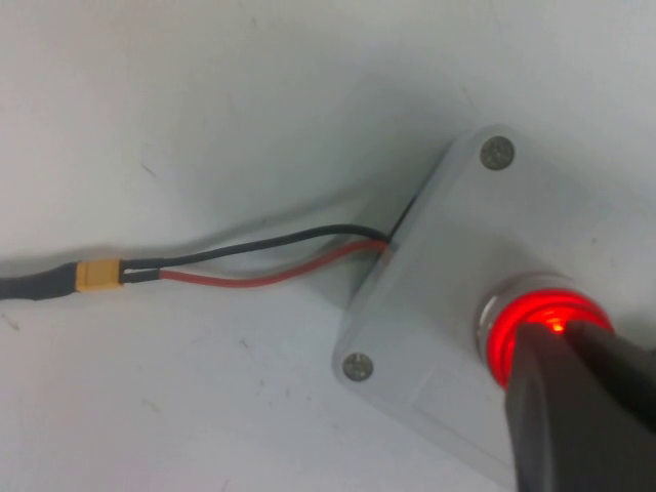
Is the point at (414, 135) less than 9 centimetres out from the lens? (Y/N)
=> N.
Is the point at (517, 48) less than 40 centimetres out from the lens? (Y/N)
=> Y.
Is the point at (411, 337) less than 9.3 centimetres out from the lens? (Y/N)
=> N.
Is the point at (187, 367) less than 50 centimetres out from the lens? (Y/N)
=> Y.
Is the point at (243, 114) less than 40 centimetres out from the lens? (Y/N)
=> Y.
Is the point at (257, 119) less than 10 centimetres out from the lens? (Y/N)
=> N.
